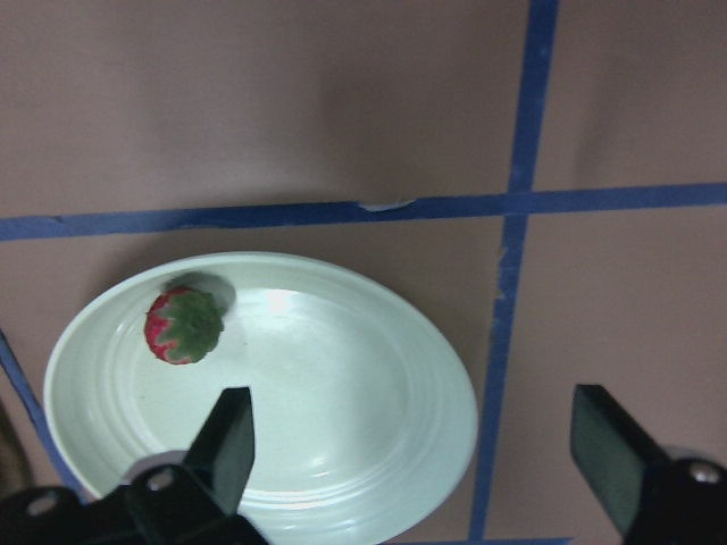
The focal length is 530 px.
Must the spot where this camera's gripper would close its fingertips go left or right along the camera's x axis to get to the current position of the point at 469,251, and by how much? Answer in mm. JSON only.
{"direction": "right", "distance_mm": 30}

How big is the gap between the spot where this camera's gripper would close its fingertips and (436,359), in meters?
0.075

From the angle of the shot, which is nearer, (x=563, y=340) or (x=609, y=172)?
(x=609, y=172)

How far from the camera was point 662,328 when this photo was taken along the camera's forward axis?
0.246 m

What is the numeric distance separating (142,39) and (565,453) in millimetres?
280

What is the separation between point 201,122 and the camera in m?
0.195

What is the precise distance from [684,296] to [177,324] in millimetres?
218

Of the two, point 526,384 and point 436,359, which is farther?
point 526,384

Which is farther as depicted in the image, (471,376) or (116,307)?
(471,376)

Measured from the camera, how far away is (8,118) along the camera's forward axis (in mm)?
194

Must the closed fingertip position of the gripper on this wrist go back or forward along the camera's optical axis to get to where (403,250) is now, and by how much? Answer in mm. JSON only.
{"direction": "forward", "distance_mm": 64}

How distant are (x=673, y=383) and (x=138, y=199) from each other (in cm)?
26.3

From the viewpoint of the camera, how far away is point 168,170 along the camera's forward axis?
0.205 metres

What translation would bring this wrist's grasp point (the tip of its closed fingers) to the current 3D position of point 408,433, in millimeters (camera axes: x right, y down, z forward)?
(7, 44, 111)

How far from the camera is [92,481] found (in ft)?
0.865

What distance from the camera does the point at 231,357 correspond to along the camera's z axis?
0.247 meters

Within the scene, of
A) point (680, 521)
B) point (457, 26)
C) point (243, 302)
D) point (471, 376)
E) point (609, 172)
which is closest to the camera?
point (680, 521)

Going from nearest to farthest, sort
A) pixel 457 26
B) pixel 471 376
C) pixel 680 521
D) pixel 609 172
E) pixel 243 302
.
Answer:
1. pixel 680 521
2. pixel 457 26
3. pixel 609 172
4. pixel 243 302
5. pixel 471 376

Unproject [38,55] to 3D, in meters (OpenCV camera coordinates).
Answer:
(-0.116, -0.075, 0.183)

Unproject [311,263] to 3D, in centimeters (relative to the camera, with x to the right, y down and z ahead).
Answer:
(-2.3, -0.3, 19.9)

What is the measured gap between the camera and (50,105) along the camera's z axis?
19.2cm

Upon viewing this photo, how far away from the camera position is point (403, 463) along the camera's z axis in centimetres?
27.9

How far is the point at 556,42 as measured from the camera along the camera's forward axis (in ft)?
0.595

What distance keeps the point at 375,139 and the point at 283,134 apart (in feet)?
0.112

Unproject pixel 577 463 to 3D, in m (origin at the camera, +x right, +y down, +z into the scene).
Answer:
(0.054, 0.051, 0.139)

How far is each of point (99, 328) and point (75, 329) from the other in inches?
0.40

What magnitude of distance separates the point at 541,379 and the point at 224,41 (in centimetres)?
20.5
